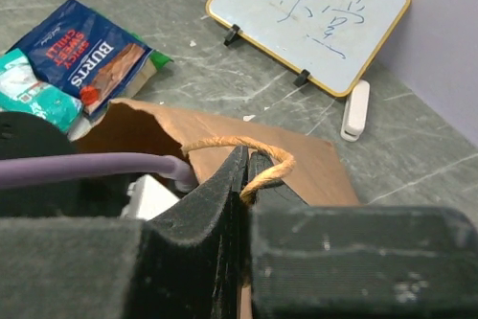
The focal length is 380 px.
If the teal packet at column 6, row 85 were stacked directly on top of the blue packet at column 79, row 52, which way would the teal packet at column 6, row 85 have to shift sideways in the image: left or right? right
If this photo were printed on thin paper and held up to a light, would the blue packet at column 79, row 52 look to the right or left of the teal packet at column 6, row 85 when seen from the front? right
